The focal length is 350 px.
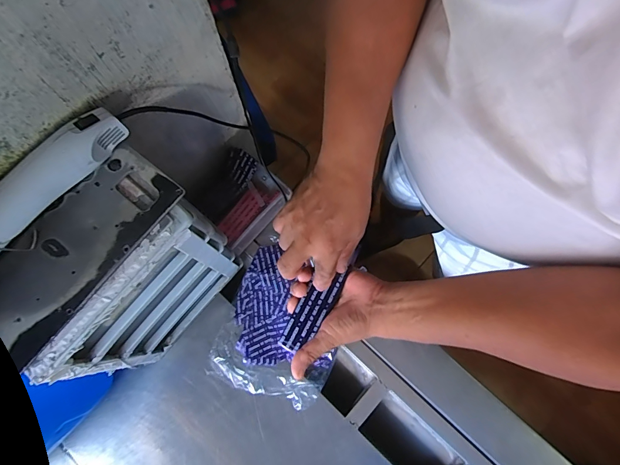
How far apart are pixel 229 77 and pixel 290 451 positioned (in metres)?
0.574

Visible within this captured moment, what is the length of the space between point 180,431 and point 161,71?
529 millimetres

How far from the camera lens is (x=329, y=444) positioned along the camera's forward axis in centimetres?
54.8

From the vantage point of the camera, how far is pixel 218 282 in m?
0.579

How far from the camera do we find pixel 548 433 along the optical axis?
117.9 centimetres

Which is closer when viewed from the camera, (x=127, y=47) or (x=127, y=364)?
(x=127, y=47)

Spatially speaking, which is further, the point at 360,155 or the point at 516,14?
the point at 360,155

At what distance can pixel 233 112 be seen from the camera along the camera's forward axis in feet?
1.908

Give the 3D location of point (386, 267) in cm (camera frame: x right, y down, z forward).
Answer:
(27.8, 12.8, 128.6)

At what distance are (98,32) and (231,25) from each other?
136.3 centimetres

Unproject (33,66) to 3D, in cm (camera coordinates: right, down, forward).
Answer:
(-23.7, -14.3, 30.2)

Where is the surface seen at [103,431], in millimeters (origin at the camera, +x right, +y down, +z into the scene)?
(-333, 320, 566)

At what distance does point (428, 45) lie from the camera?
0.990 ft

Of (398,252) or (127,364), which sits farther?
(398,252)

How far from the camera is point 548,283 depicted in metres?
0.307

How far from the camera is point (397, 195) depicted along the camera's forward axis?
0.771 meters

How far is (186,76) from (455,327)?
42.8 centimetres

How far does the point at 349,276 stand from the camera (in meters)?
0.425

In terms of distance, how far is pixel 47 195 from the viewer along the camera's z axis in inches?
13.70

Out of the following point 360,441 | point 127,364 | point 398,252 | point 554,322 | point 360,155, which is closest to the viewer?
point 554,322

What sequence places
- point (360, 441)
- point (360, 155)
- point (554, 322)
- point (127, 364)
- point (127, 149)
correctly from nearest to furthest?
point (554, 322)
point (360, 155)
point (127, 149)
point (127, 364)
point (360, 441)

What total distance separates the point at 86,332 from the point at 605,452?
1.524m

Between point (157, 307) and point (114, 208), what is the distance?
15.2cm
